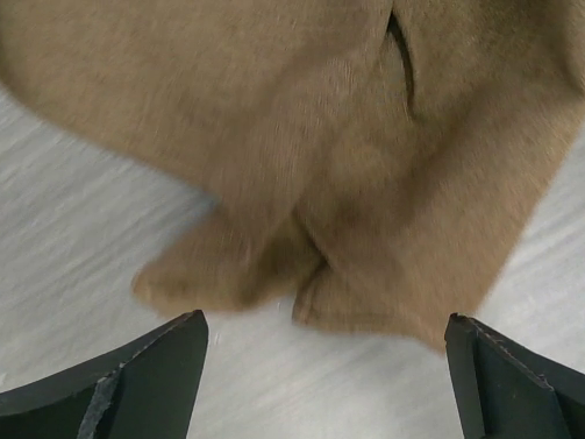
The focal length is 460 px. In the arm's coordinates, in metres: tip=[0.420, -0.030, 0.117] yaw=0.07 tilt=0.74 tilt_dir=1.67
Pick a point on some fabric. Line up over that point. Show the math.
Fabric: pixel (378, 140)
Going straight down, the gripper lands at: (334, 291)
Error right in the image ≈ 0.020 m
Error up in the image ≈ 0.071 m
Image right, in the arm's axes = (cos(yaw), sin(yaw)) = (cos(0.07), sin(0.07)) = (0.998, 0.070)
Image up, in the arm's axes = (-sin(yaw), cos(yaw)) = (-0.070, 0.998)
Move = error right × image right + error up × image up = 0.020 × (0.998, 0.070) + 0.071 × (-0.070, 0.998) = (0.015, 0.072) m
New position = tip + move = (0.420, -0.030) + (0.015, 0.072) = (0.435, 0.042) m
Distance to move = √(0.015² + 0.072²) = 0.074 m
Lined up before moving (within 0.02 m)? 0.074 ≥ 0.02, so no
